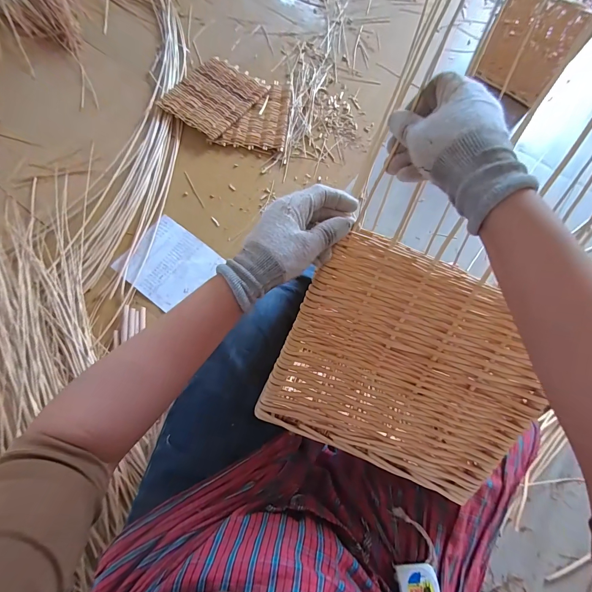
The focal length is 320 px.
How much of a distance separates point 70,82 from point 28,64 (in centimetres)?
18.8

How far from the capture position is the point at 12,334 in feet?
2.513

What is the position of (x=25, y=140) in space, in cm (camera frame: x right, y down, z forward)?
(-88.3, -51.0, 104.9)

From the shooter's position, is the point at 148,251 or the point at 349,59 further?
the point at 349,59

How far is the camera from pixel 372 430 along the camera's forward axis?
42.6cm

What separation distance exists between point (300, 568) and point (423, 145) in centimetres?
42.6

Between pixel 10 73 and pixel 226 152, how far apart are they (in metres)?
0.818

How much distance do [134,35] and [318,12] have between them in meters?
0.695

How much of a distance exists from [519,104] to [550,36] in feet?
0.636

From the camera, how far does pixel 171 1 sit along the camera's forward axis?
1.209 metres

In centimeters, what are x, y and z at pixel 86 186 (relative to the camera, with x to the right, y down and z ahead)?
(-63.4, -33.3, 97.2)

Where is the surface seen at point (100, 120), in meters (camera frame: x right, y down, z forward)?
(-0.652, -0.586, 1.069)

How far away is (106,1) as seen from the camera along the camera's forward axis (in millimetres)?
1204

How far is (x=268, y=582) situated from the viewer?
0.324 meters

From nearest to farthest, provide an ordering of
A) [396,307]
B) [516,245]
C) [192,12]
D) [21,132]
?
[516,245], [396,307], [21,132], [192,12]

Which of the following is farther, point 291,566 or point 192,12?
point 192,12

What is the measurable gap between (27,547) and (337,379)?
0.311m

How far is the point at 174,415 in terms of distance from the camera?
460mm

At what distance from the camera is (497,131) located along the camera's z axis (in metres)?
0.240

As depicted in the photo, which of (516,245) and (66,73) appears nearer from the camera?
(516,245)

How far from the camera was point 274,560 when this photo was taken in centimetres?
33.8

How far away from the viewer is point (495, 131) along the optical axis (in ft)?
0.781

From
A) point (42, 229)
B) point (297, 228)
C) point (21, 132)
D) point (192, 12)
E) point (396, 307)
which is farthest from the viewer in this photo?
point (192, 12)
